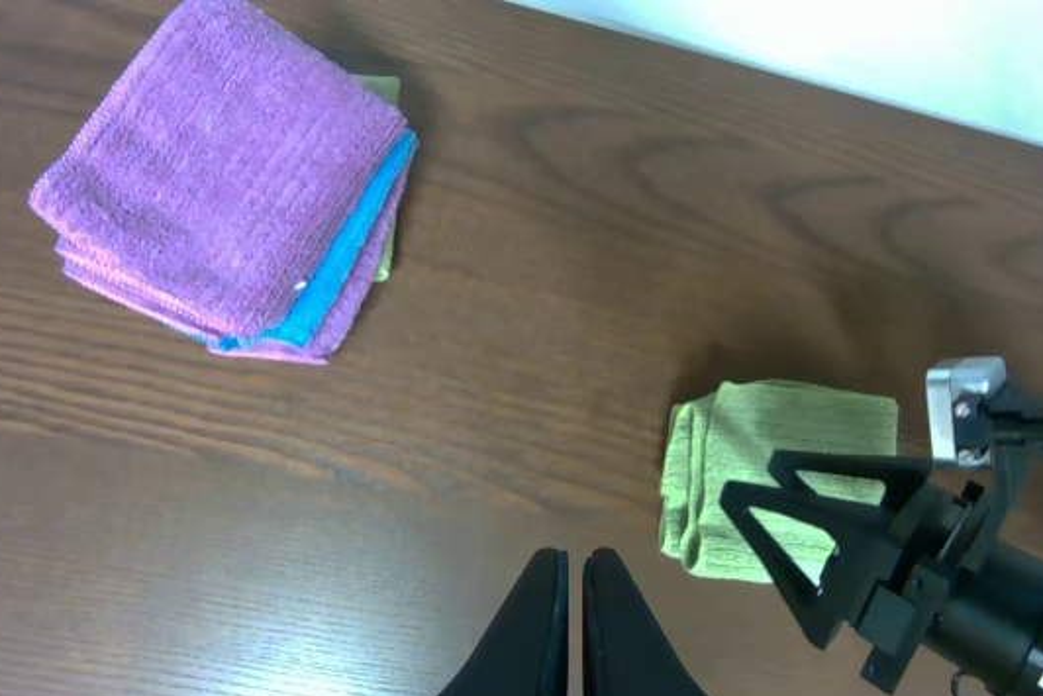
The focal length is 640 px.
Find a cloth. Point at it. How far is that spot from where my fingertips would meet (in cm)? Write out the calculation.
Where the fingertips would meet: pixel (566, 580), depth ≈ 9.5 cm
Cloth: pixel (216, 197), depth ≈ 29.5 cm
Ahead = object depth − fingertip depth = 29.5 − 9.5 = 20.0 cm
Right of the fingertips ≈ -16.5 cm
Down from the fingertips ≈ -10.7 cm
Straight-line distance = √(ahead² + right² + down²) = √(20.0² + (-16.5)² + (-10.7)²) = 28.0 cm
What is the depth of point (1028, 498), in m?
0.467
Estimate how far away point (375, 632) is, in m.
0.377
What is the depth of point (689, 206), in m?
0.460
